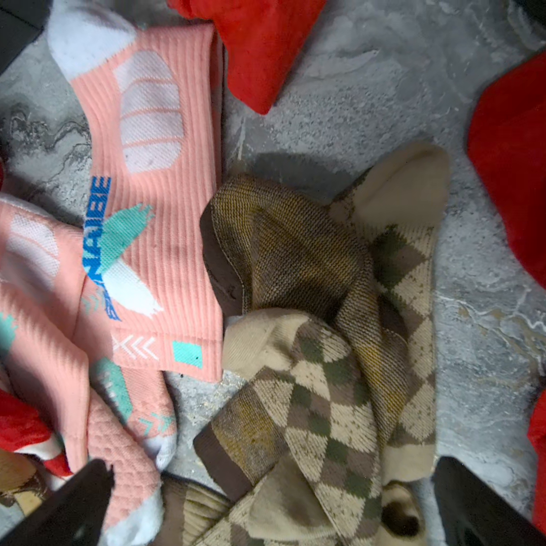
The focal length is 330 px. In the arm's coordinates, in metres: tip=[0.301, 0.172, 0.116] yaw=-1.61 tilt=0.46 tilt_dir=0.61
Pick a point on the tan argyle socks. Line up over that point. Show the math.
Tan argyle socks: pixel (329, 384)
Where the gripper would land: (321, 389)
Error right in the picture ≈ 0.004 m
Error up in the picture ≈ 0.003 m
Picture right, in the arm's axes = (cos(yaw), sin(yaw)) = (cos(-1.61), sin(-1.61)) = (-0.039, -0.999)
Picture up, in the arm's axes = (-sin(yaw), cos(yaw)) = (0.999, -0.039)
Move = error right × picture right + error up × picture up = 0.004 × (-0.039, -0.999) + 0.003 × (0.999, -0.039) = (0.003, -0.004) m
Target = tip + move = (0.301, 0.172) + (0.003, -0.004) = (0.304, 0.168) m
Distance to move = √(0.003² + (-0.004)²) = 0.005 m
Lined up before moving (within 0.02 m)? 0.005 < 0.02, so yes
